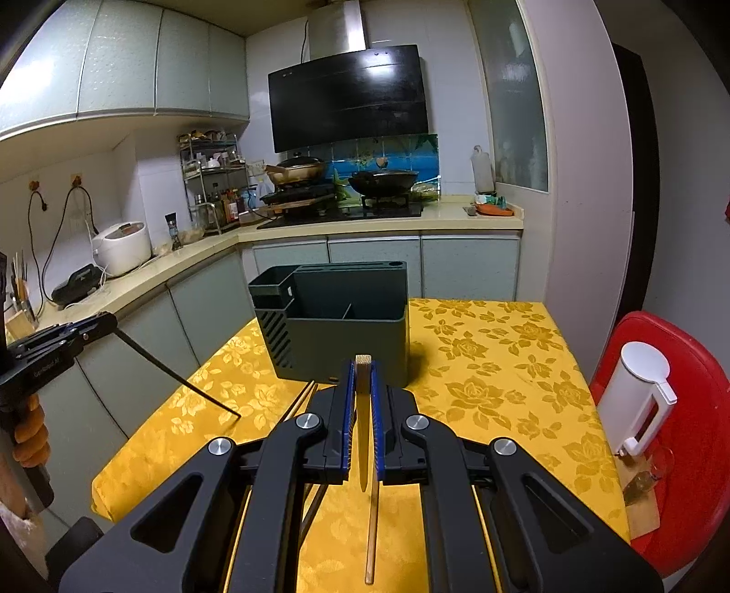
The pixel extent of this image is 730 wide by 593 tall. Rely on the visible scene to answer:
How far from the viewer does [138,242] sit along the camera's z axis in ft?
2.93

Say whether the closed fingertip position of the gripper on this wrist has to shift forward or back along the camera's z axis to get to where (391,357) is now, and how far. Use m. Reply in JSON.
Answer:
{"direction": "forward", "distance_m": 0.231}

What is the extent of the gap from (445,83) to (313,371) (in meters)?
1.55

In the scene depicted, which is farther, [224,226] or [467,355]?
[224,226]

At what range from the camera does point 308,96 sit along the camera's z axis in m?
1.19

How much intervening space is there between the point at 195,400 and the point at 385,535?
357 mm

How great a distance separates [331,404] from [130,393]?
93.6 cm

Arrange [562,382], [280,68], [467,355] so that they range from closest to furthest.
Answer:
[562,382]
[467,355]
[280,68]

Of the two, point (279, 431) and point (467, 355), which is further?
point (467, 355)

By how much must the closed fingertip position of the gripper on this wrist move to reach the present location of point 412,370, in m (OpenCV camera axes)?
(0.075, 0.072, 0.289)

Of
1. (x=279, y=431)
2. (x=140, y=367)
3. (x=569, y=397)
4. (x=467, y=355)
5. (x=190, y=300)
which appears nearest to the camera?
(x=279, y=431)

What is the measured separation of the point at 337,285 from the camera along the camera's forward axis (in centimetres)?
37.7

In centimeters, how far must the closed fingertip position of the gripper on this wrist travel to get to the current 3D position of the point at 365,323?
21.4

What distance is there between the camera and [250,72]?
1266mm

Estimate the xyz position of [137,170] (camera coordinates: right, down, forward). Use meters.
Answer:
(-1.059, -0.605, 0.894)

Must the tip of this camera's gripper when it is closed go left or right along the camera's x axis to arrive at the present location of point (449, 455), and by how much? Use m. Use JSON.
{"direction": "right", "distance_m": 0.020}

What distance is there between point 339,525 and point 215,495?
0.24 metres

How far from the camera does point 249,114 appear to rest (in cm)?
140.4

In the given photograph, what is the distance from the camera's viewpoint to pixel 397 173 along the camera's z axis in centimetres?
107.9

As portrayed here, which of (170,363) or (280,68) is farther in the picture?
(280,68)

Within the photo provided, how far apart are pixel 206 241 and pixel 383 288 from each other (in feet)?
3.60

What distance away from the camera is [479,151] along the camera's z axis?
119.8 cm

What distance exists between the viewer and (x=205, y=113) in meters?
1.05

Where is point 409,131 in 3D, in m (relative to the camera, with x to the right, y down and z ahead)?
(0.234, -0.832, 1.197)

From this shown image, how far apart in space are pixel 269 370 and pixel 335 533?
0.30 meters

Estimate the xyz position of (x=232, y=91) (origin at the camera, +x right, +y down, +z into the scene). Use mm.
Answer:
(-777, -1248, 1200)

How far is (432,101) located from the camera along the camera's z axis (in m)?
1.20
